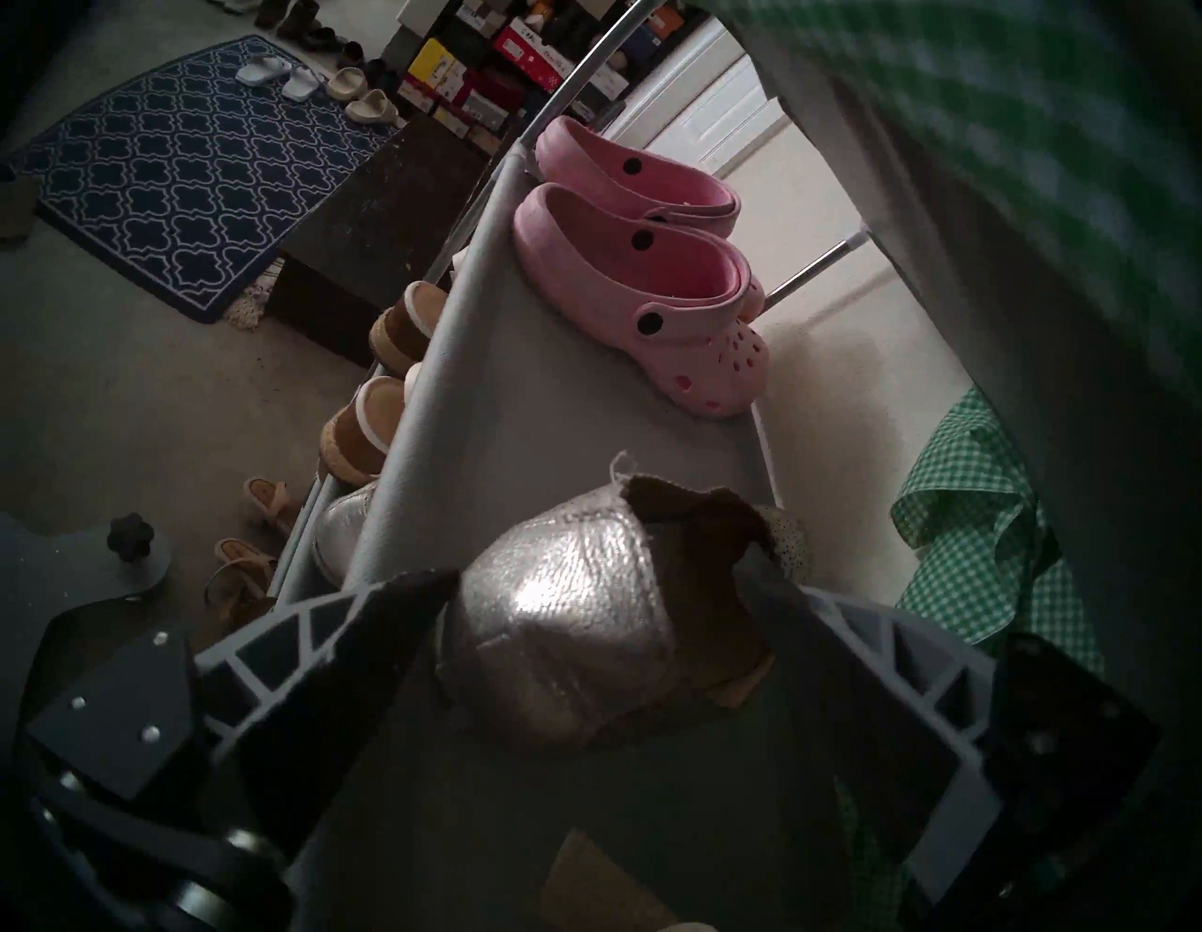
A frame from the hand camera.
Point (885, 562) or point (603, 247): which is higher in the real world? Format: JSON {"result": "point (885, 562)"}
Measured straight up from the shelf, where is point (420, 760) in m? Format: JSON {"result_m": 0.000}
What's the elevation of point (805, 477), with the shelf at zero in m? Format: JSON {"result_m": 0.046}
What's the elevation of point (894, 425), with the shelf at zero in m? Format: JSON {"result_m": 0.122}
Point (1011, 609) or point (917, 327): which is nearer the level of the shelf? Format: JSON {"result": "point (1011, 609)"}
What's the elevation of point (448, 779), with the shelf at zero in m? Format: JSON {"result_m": 0.000}
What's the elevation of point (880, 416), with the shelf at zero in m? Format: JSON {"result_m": 0.116}
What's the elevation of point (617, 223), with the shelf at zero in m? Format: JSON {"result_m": 0.037}
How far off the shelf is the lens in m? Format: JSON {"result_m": 0.125}
